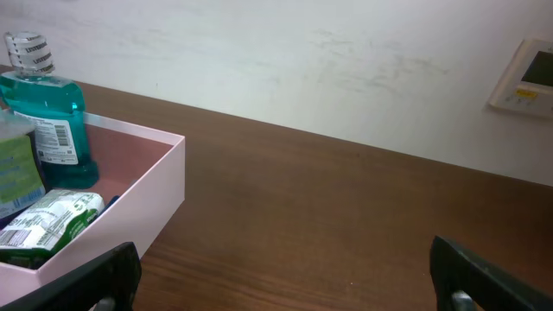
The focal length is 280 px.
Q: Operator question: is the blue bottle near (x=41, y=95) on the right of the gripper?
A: no
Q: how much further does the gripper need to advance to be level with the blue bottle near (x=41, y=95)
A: 20.5cm
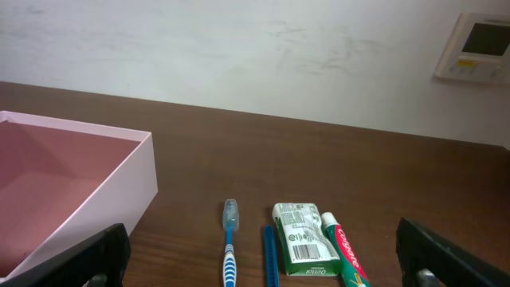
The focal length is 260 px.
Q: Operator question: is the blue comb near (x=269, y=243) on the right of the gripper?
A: yes
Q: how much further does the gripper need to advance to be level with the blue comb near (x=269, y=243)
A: 14.4cm
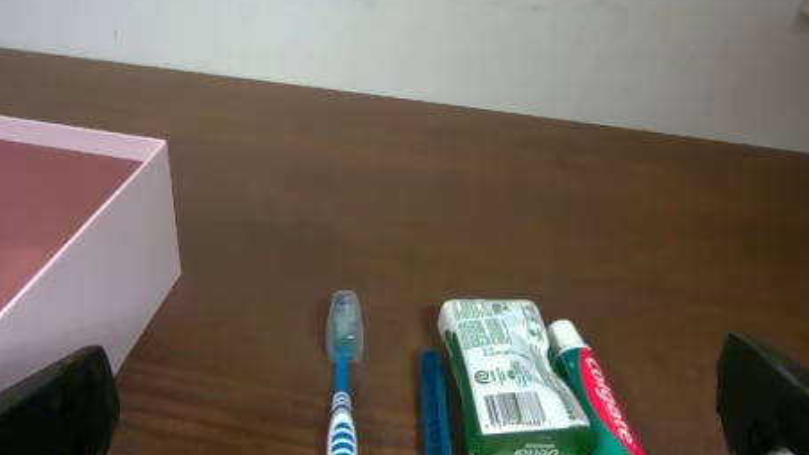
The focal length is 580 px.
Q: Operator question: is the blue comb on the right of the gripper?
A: yes
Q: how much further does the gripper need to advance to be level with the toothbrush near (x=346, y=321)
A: 17.2cm
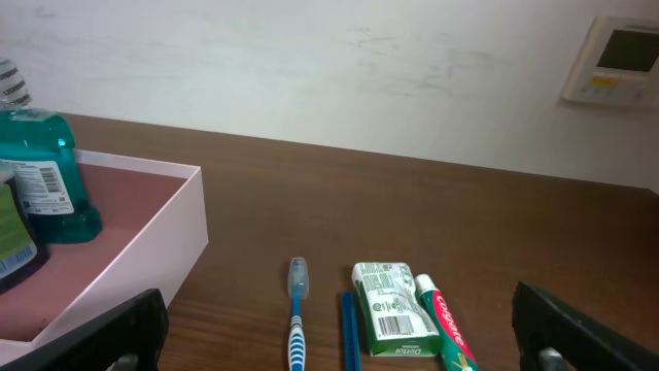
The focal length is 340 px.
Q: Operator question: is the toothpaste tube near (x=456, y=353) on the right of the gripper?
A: yes
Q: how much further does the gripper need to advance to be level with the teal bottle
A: 19.2cm
